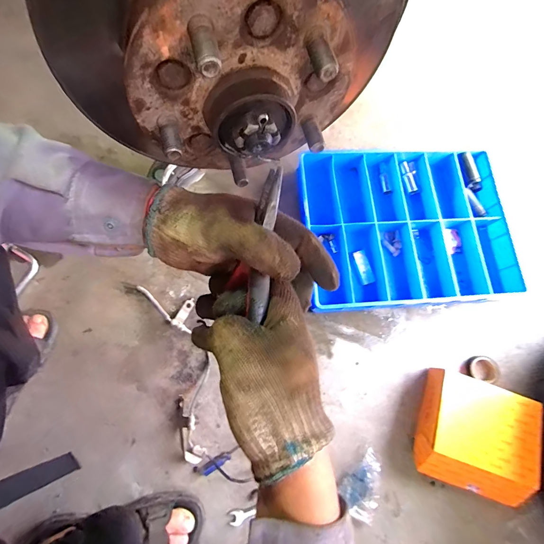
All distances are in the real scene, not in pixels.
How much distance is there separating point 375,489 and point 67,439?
0.568 m

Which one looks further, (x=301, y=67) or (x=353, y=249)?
(x=353, y=249)

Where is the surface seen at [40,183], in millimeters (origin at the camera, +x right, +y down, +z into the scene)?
(-162, -62, 215)

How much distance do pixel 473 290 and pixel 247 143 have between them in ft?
2.052

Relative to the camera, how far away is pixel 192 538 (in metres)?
0.514

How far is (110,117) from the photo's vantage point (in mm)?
261

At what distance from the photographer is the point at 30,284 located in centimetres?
62.7

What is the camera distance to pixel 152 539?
47.5 centimetres

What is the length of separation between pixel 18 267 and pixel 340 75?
0.717 metres

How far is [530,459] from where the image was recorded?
1.728ft

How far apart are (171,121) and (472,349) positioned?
70.0cm

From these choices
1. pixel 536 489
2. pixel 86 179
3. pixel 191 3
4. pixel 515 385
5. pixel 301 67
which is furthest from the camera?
pixel 515 385

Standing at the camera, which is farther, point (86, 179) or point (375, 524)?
point (375, 524)

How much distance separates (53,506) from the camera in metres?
0.528

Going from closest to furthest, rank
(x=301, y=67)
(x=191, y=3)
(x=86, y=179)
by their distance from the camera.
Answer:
(x=191, y=3) < (x=301, y=67) < (x=86, y=179)

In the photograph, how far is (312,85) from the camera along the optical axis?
22.9 cm

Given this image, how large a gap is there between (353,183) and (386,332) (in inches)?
13.54

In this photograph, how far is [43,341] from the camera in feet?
1.935

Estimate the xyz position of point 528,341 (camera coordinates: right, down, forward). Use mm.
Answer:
(560, 153, 672)

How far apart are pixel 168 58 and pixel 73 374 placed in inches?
24.09

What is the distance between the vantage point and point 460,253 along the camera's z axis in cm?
68.1

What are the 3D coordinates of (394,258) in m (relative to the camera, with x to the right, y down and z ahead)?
(0.266, -0.030, 0.664)

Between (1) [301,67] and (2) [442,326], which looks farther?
(2) [442,326]
